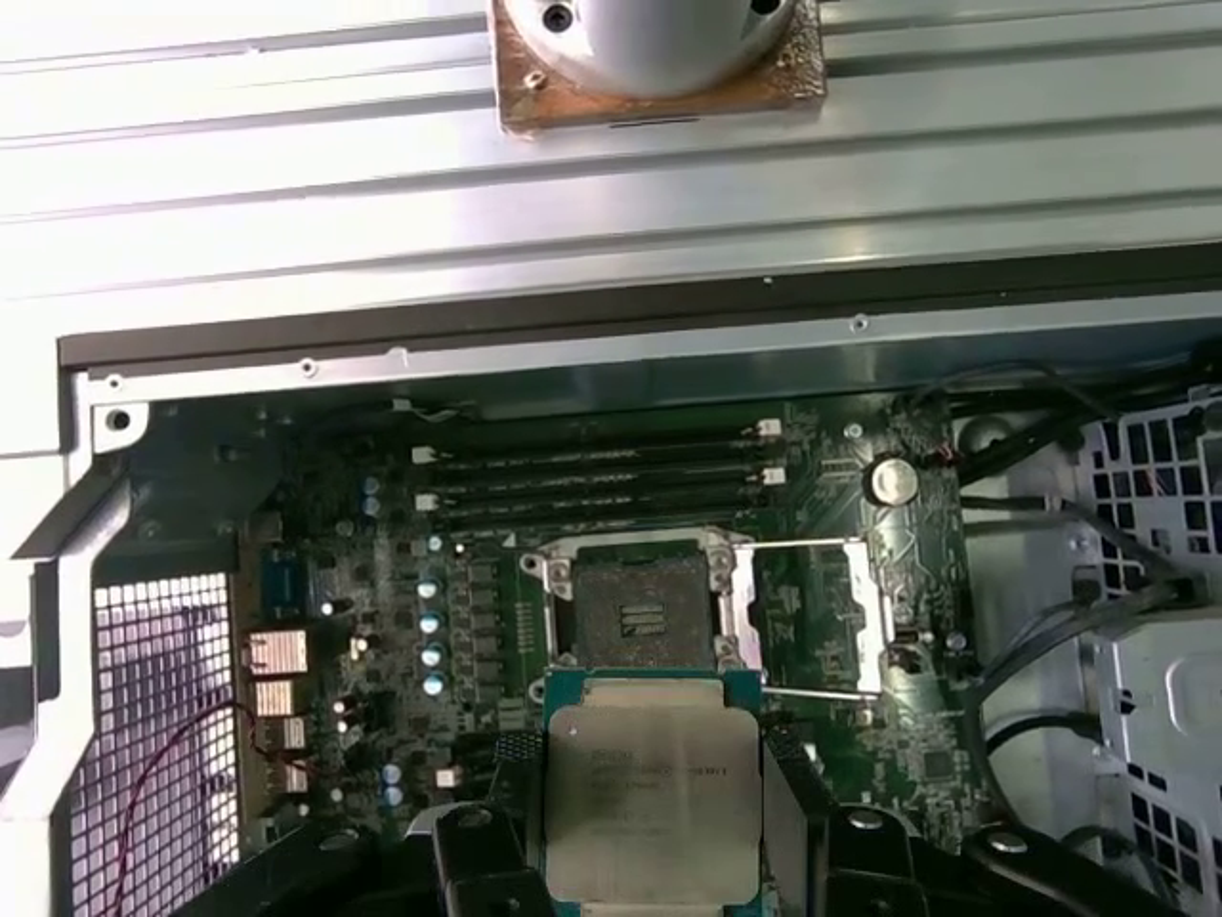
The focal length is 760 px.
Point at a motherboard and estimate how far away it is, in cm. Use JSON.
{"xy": [451, 554], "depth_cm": 33.3}
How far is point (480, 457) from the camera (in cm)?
33.4
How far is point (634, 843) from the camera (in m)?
0.149
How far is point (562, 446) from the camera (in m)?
0.334
